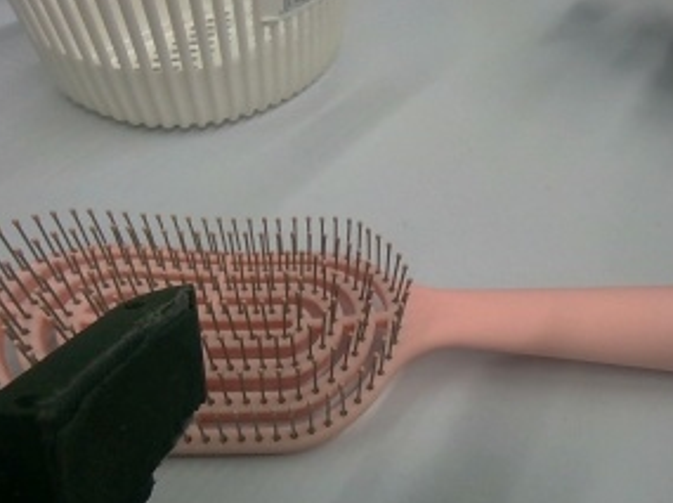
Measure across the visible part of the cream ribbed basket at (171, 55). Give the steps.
Physical size ≈ 12.6 cm
Edges: (41, 56), (331, 56)
Apparent size = 331 - 41 = 290 px
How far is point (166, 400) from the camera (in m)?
0.075
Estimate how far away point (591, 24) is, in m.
0.357
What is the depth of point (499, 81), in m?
0.297
